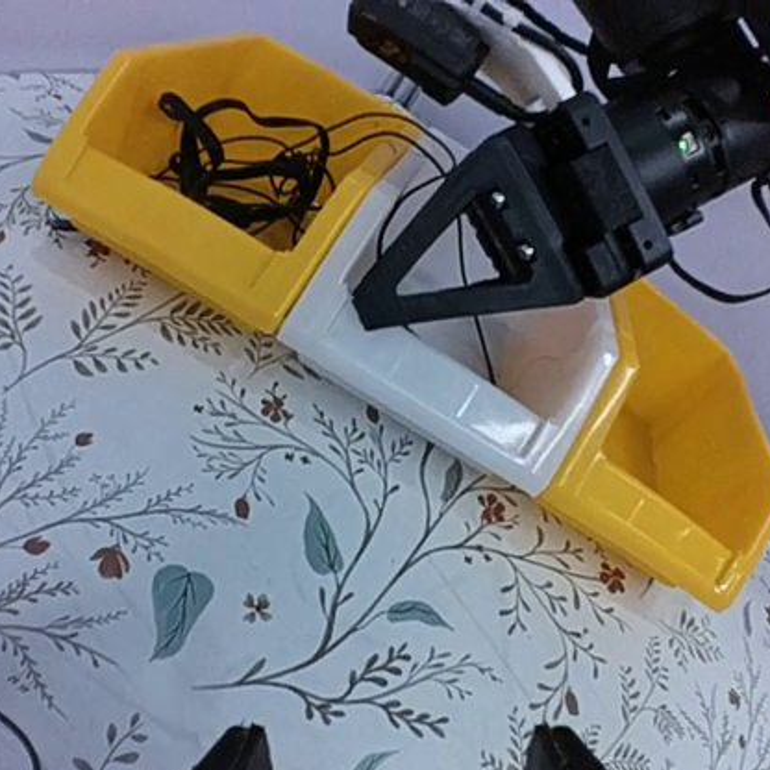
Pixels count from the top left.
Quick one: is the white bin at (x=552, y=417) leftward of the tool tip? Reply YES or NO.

NO

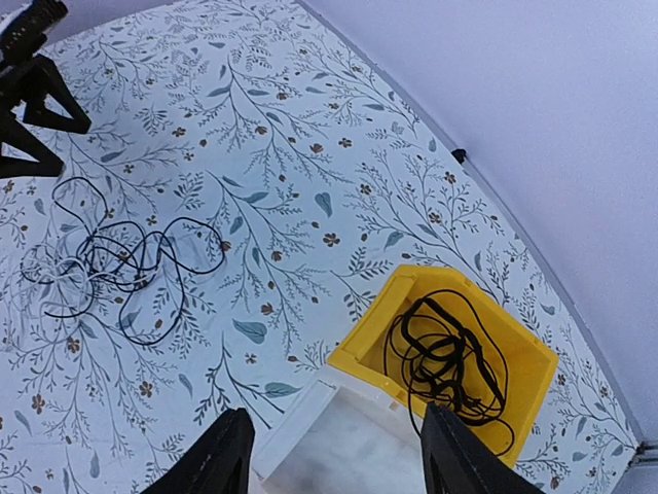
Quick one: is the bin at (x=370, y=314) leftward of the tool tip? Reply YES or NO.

NO

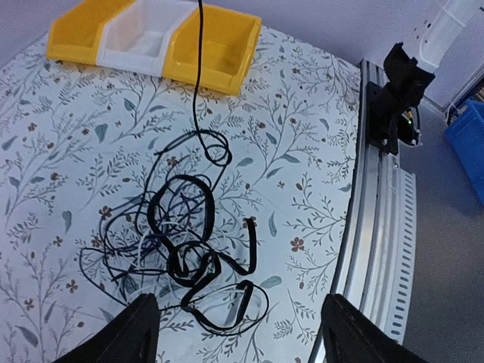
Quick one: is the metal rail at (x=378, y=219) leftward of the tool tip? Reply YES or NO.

NO

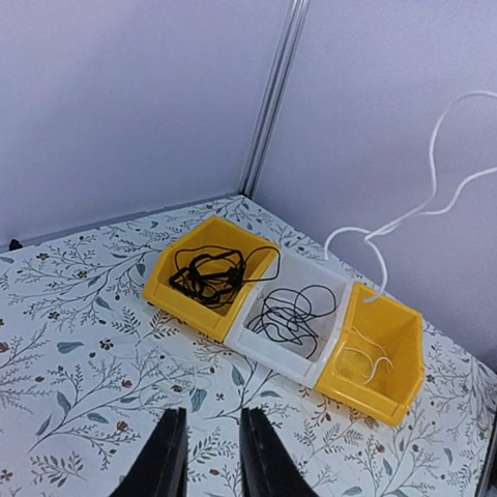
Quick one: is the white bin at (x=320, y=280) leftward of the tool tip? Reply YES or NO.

NO

